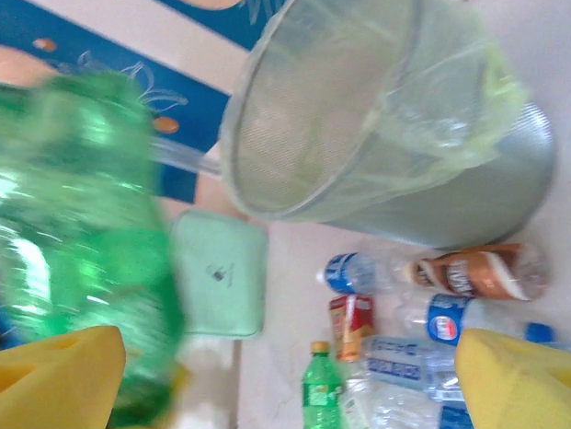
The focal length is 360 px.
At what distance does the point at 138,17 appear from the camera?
61.3cm

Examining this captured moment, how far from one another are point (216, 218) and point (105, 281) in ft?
2.185

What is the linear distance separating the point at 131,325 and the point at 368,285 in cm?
43.2

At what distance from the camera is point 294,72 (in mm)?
447

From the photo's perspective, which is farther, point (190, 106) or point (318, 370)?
point (190, 106)

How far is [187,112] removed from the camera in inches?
33.02

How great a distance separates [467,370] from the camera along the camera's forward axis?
0.089 m

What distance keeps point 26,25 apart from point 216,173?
0.526 metres

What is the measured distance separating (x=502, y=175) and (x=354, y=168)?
18.2 cm

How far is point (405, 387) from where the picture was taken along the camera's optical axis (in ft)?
1.377

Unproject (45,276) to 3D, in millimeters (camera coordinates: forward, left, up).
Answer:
(127, 85, -22)

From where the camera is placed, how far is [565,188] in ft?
1.252

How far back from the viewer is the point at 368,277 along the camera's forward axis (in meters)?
0.516

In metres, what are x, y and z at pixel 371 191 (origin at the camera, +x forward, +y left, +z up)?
(0.270, -0.064, 0.017)

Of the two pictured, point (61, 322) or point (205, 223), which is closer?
point (61, 322)

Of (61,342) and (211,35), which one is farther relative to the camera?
(211,35)

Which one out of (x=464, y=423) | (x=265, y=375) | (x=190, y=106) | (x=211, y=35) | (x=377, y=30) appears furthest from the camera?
(x=190, y=106)

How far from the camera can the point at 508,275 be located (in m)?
0.349

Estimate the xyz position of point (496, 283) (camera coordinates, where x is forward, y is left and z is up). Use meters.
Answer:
(0.359, -0.211, -0.069)

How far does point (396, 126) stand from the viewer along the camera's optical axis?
0.747ft

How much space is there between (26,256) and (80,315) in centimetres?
2.8

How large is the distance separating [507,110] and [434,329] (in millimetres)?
242

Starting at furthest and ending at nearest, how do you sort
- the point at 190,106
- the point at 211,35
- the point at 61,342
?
the point at 190,106
the point at 211,35
the point at 61,342
